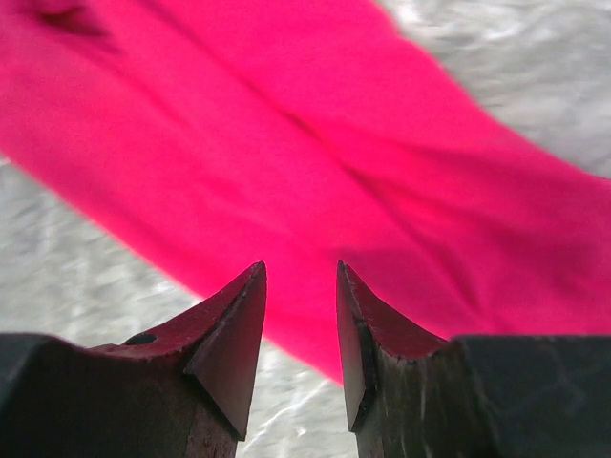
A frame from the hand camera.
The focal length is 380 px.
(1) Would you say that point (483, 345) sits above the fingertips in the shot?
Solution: No.
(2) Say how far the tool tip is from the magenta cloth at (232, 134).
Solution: 8.3cm.
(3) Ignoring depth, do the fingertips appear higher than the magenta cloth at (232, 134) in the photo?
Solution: No.
